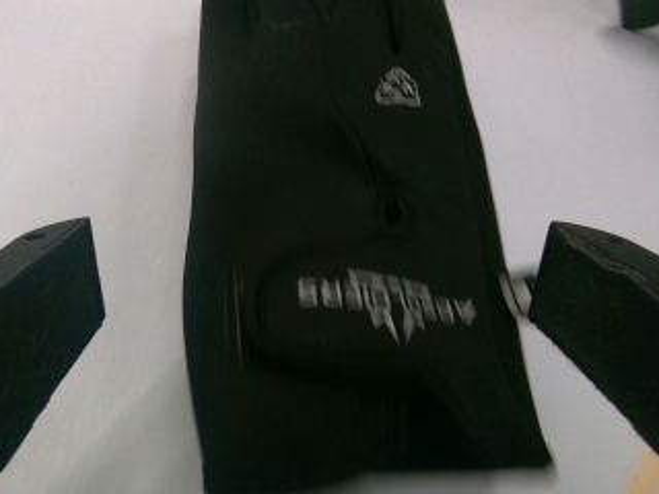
does point (x=120, y=165) exceed 220 millimetres in distance from the camera
(Y/N) N
is point (x=386, y=350) behind point (x=3, y=215) depth-wise
(Y/N) N
I want to know how far point (x=3, y=215) is from point (x=75, y=379). No need to be exact. Don't use digits. sixty-eight millimetres
How far back from the lens is point (x=470, y=140)? No need to be exact. Don't use digits. one hundred eighty-seven millimetres
distance camera point (x=145, y=398)
No need to be exact. Don't use digits. one hundred thirty-five millimetres
Say the depth of point (x=75, y=379). No need to be exact. Don't use digits. one hundred thirty-four millimetres
